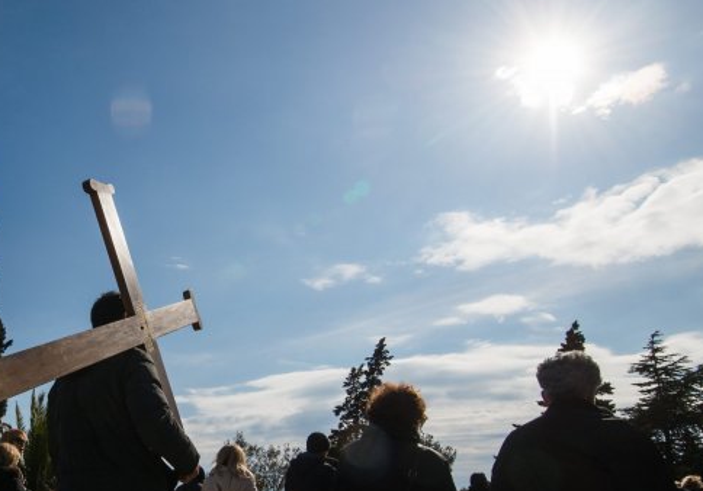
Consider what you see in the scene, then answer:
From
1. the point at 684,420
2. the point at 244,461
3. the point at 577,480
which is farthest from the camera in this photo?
the point at 684,420

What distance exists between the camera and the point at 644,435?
2.98 m

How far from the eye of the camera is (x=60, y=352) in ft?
8.33

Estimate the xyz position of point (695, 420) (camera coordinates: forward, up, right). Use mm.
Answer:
(22524, -5345, 10338)

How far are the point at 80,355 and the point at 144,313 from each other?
2.73ft

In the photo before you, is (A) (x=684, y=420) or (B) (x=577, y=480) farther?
(A) (x=684, y=420)

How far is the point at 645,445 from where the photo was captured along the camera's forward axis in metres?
2.93

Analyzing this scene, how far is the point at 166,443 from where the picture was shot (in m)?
2.93

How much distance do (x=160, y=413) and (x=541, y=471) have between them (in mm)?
1617

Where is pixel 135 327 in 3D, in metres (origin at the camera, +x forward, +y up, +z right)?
(3.30, -0.39, -1.03)

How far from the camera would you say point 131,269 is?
12.2ft

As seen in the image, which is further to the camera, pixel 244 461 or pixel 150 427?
pixel 244 461

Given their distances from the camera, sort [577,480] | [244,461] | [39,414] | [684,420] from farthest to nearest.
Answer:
[684,420] → [39,414] → [244,461] → [577,480]

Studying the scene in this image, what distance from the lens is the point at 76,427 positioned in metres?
3.08

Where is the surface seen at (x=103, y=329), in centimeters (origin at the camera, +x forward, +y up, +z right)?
(296, -36, -107)

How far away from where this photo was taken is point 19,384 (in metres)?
2.31

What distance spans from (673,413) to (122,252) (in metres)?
22.7

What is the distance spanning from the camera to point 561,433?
3.02m

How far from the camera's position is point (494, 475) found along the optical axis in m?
3.12

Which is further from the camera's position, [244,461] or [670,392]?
[670,392]

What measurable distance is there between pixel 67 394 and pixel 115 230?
3.23 feet

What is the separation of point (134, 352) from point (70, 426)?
440mm

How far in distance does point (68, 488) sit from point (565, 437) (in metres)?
2.12
